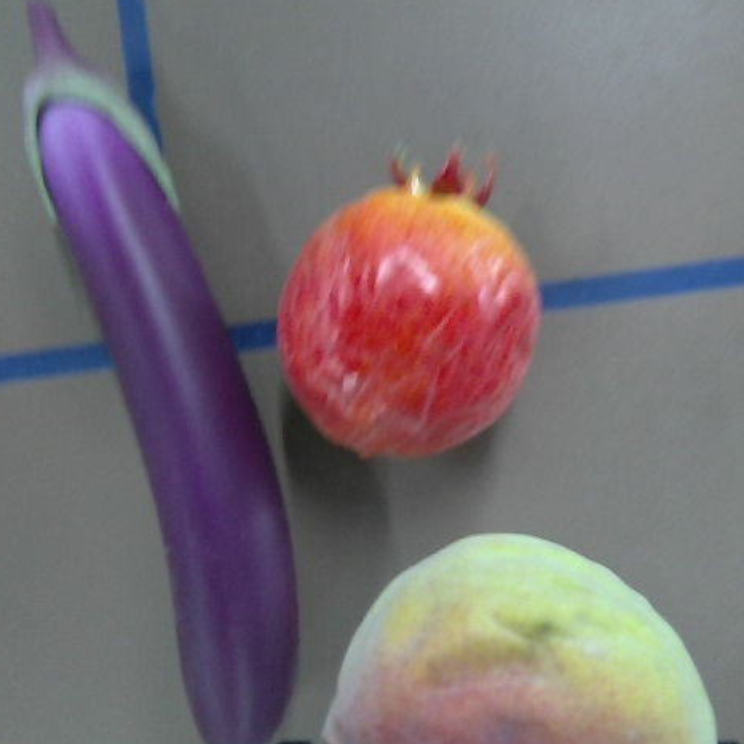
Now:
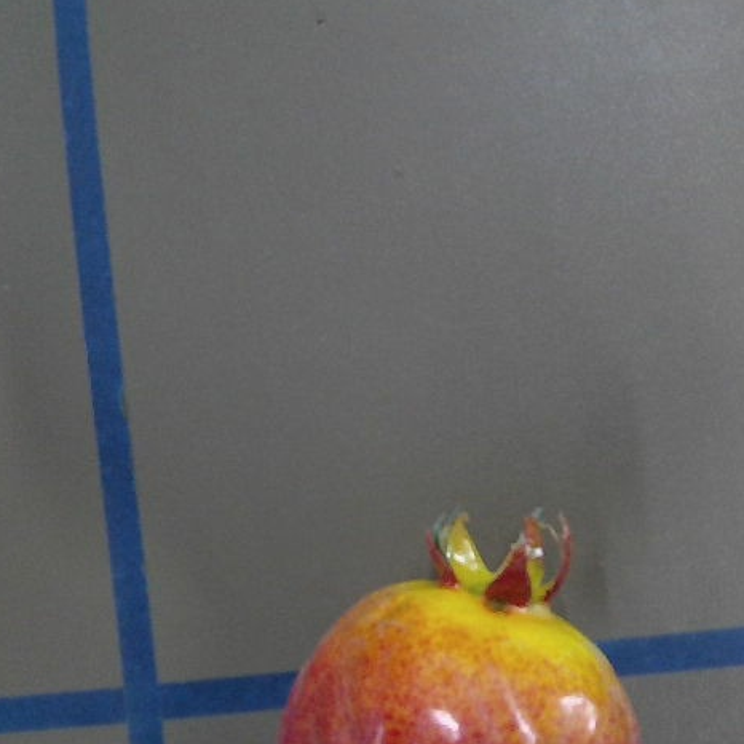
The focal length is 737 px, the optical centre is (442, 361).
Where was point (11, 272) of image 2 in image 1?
out of view
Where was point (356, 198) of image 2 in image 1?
out of view
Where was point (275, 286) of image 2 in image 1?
out of view
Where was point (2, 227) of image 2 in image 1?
out of view
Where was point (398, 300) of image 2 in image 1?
out of view
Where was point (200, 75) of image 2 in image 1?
out of view
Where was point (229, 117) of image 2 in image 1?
out of view
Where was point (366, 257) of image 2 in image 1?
out of view
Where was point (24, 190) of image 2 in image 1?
out of view
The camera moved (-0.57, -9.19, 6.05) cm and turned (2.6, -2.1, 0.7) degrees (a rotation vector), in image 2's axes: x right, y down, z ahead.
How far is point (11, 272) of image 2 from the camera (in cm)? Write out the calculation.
Same point in image 1: out of view, so can't triangulate
Estimated depth: about 21.6 cm
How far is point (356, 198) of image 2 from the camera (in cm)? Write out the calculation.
Same point in image 1: out of view, so can't triangulate
Estimated depth: about 21.0 cm
